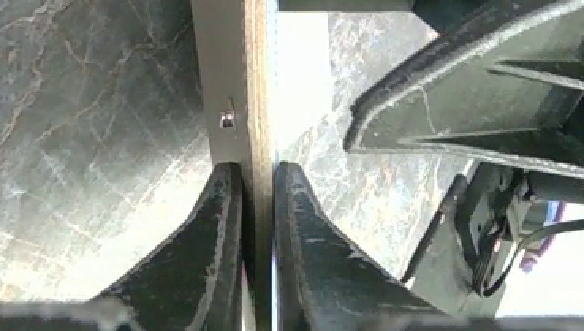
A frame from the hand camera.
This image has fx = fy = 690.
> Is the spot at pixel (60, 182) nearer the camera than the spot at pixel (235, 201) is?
No.
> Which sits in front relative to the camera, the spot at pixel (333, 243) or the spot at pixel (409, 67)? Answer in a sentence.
Looking at the spot at pixel (333, 243) and the spot at pixel (409, 67), what sits nearer the lens is the spot at pixel (333, 243).
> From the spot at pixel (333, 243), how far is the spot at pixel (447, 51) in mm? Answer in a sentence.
From the spot at pixel (333, 243) to the spot at pixel (447, 51) it is 62mm.
